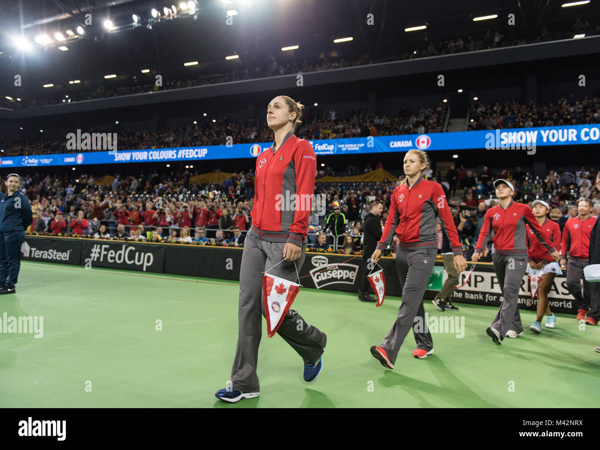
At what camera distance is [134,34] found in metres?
30.8

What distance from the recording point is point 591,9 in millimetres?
22492

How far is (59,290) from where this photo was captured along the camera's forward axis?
25.8ft

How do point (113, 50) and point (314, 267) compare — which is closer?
point (314, 267)

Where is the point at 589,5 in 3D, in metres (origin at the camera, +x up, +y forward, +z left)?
(12.60, 22.37, -16.68)

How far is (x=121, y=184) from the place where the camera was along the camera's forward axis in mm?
28175

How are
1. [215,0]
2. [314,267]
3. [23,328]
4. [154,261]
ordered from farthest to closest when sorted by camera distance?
[215,0], [154,261], [314,267], [23,328]

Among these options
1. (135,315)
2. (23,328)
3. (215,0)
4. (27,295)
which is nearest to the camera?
(23,328)

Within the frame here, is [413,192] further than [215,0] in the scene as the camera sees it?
No

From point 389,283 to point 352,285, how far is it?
0.86 meters

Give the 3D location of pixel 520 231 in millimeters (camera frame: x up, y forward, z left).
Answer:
(-78, 4934, -2801)

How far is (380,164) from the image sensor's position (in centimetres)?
2177

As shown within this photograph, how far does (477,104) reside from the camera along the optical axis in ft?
73.3

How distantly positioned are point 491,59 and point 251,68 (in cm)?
1573

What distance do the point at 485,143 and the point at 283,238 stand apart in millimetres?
18494

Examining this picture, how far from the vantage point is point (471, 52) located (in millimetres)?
20768

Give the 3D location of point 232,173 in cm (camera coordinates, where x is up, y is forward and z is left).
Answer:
(333, 2530, 441)

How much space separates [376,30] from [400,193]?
84.9 ft

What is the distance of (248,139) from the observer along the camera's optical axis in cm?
2469

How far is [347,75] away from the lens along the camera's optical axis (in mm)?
23824

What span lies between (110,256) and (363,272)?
807 cm

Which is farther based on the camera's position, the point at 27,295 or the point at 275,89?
the point at 275,89

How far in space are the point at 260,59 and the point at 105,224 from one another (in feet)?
64.0
